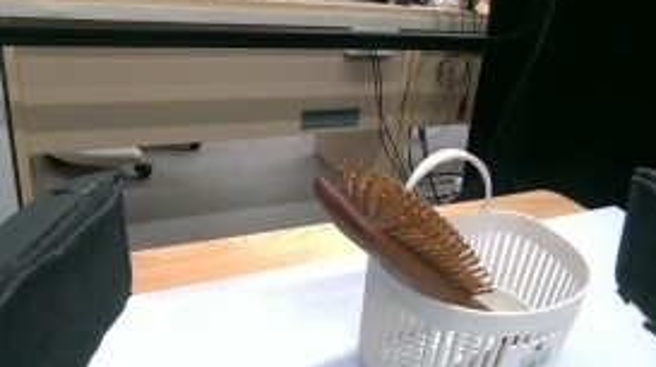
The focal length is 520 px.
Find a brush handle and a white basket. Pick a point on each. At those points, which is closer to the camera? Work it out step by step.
Brush handle: pixel (376, 243), depth ≈ 27.3 cm
White basket: pixel (457, 361), depth ≈ 32.3 cm
Compare the depths: 27.3 < 32.3
Closer to the camera: brush handle
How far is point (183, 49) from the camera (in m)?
1.403
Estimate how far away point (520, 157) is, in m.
1.567
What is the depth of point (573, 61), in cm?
148.7
